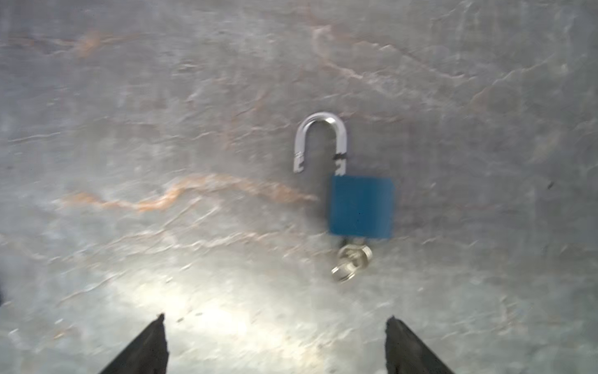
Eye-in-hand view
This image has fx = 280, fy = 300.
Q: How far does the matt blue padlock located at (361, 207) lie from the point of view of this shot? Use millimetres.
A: 170
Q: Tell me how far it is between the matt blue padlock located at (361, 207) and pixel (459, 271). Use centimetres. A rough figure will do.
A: 8
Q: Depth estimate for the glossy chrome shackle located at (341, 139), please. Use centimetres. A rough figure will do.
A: 18
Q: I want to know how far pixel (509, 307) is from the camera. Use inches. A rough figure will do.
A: 7
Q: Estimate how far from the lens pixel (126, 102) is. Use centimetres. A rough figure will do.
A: 18
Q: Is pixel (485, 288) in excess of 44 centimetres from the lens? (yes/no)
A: no
